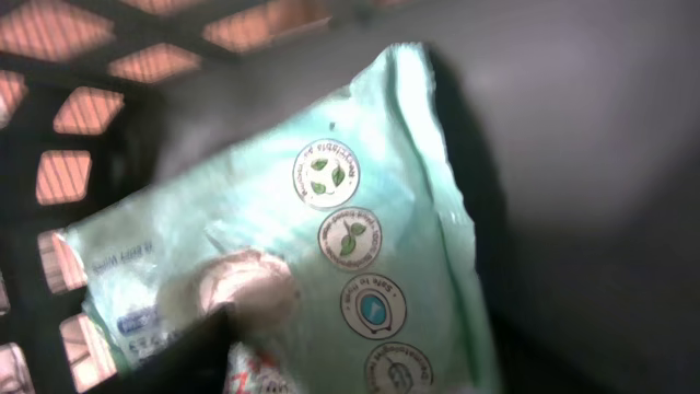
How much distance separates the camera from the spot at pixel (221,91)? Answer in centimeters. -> 10.3 centimeters
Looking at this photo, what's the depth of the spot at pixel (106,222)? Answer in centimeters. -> 10.1 centimeters
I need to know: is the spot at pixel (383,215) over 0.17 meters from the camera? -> no
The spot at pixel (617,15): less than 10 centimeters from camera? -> yes
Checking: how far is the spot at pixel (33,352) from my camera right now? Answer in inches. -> 4.1 inches
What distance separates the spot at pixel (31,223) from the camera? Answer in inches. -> 4.0 inches
